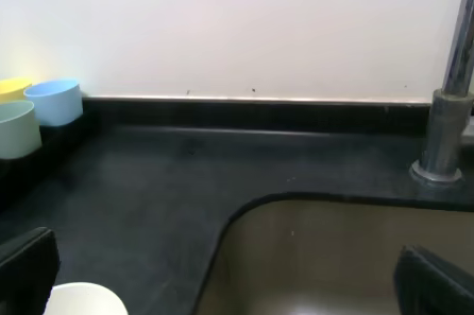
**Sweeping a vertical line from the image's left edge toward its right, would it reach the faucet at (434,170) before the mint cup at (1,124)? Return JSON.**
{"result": "no"}

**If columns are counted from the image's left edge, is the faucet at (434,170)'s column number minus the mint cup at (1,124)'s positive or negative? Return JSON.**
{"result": "positive"}

